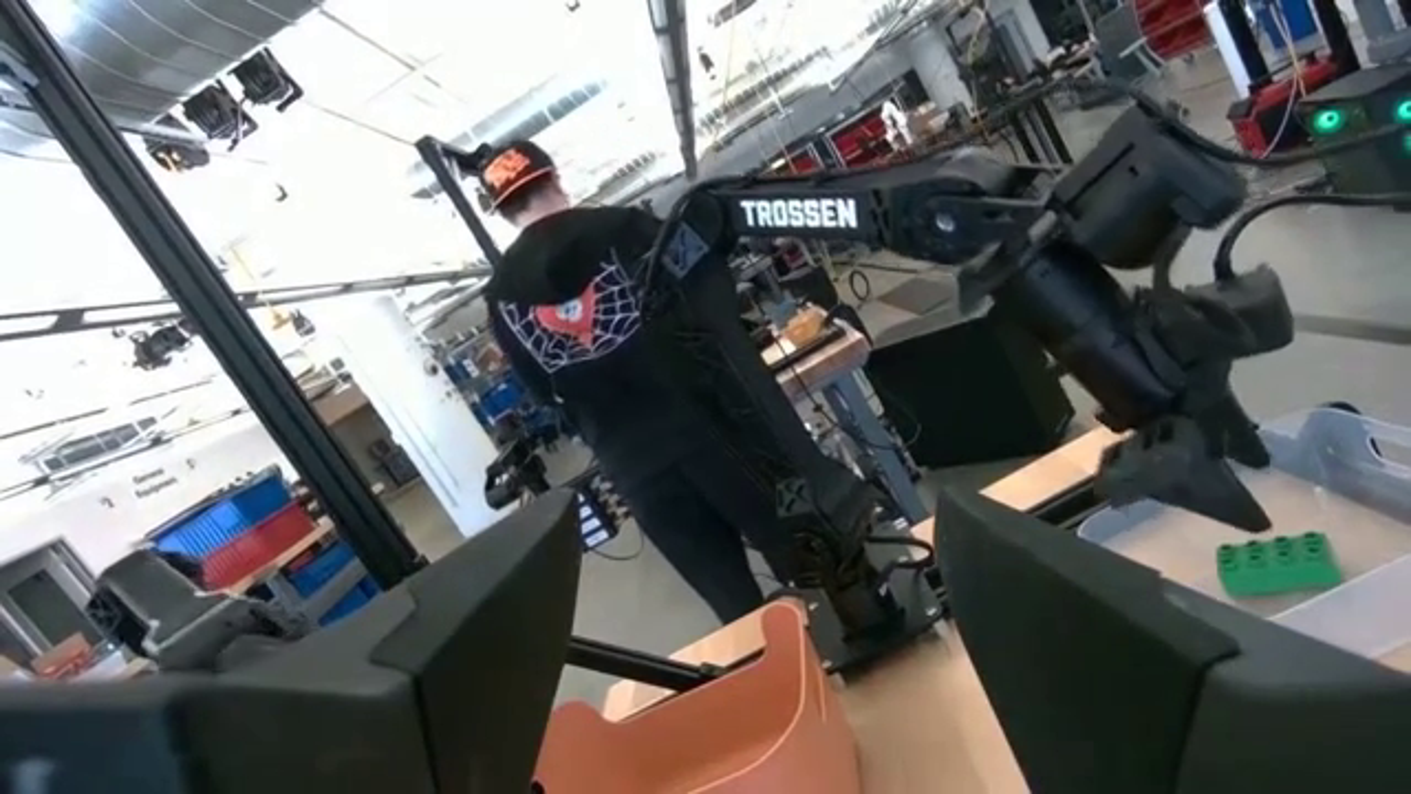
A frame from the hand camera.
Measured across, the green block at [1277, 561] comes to 38 mm.
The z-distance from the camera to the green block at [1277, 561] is 473 mm.
